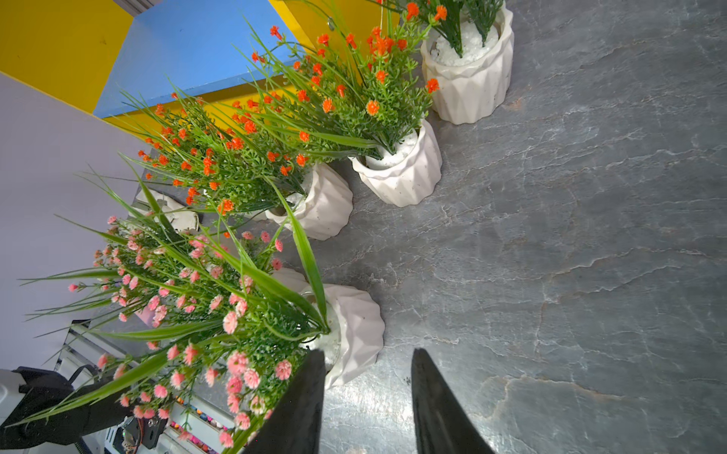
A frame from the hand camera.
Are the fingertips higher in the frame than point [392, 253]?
No.
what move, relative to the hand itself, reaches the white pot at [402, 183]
Looks like 36 mm right, 5 mm up and 183 mm forward.
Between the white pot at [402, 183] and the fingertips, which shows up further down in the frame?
In the frame, the fingertips appear further down.
